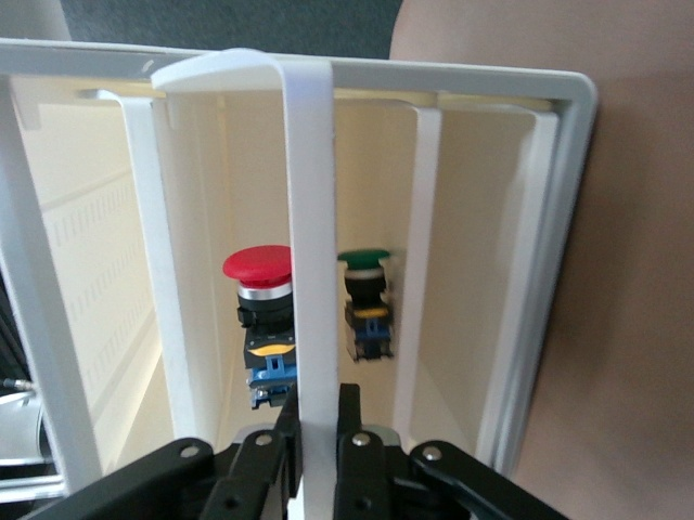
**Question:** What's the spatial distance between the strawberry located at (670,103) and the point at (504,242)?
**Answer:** Strawberry not found.

**Question:** Find the depth of the point at (287,93).
**Answer:** Around 0.102 m.

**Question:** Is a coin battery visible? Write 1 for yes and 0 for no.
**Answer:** 0

**Question:** distance from camera to the point at (659,20)?
**Answer:** Around 0.186 m.

